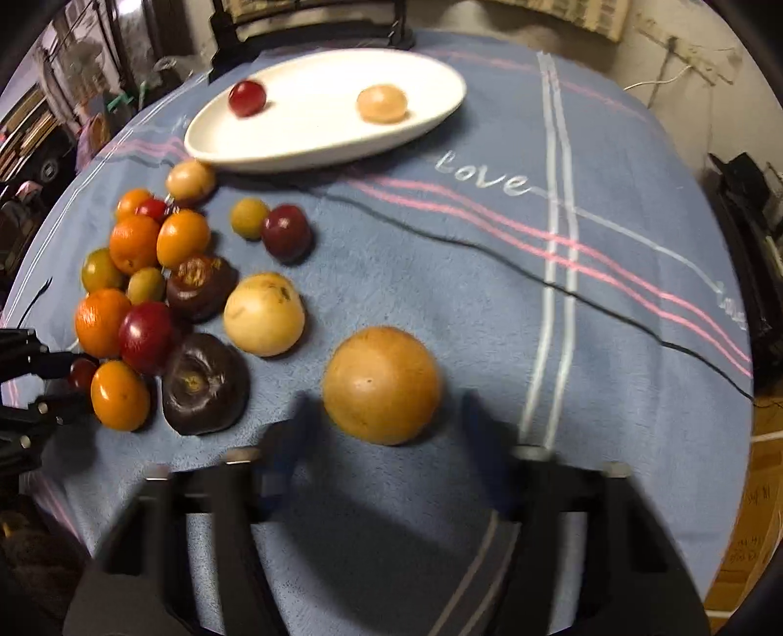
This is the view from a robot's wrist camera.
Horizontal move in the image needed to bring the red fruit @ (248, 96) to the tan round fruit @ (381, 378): right.
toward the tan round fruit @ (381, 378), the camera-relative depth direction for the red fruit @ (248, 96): closer
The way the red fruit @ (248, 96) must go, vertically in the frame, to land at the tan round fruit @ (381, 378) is down.
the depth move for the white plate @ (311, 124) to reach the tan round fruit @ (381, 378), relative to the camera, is closer
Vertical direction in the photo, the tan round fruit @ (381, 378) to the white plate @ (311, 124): up.
